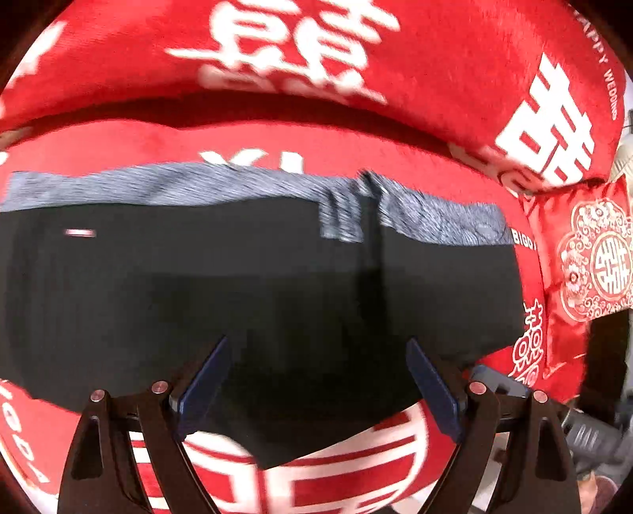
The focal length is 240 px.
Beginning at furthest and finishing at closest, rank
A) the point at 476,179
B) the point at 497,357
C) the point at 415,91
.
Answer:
the point at 476,179 → the point at 497,357 → the point at 415,91

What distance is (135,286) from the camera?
0.440 ft

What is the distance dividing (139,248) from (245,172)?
9.8 cm

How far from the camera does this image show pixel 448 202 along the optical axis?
0.231 meters

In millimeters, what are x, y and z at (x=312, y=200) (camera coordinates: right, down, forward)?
(-5, -53, 180)

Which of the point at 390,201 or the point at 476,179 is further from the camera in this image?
the point at 476,179

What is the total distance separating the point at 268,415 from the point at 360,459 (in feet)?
0.311

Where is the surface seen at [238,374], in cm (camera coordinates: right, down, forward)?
(-5.2, 6.8, 14.2)

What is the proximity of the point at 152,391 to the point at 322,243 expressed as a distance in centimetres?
14.5

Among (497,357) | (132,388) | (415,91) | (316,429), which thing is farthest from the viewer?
(497,357)

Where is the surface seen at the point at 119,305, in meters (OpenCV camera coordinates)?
(-0.136, 0.025, 0.125)

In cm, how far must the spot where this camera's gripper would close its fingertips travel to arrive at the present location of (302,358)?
3.8

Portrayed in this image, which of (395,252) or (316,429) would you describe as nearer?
(316,429)

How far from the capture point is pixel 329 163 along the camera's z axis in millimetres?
221

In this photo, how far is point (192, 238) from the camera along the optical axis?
0.153 meters

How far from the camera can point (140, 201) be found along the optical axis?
0.140 m

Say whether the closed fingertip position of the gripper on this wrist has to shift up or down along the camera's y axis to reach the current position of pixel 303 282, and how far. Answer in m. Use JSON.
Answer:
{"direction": "up", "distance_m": 0.026}

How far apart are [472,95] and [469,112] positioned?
0.078ft

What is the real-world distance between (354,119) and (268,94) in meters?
0.103

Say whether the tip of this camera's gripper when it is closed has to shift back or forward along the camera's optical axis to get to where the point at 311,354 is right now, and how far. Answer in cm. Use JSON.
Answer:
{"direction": "forward", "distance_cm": 3.0}

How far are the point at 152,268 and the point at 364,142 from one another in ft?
0.792

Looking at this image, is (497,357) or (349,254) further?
(497,357)

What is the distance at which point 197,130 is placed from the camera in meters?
0.196

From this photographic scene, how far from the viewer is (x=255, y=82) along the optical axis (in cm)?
15.1

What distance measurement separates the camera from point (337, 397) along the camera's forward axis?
0.160 m

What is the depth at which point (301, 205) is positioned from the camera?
176 millimetres

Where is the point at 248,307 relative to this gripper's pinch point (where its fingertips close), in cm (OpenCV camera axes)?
(-4.6, -1.0, 2.4)
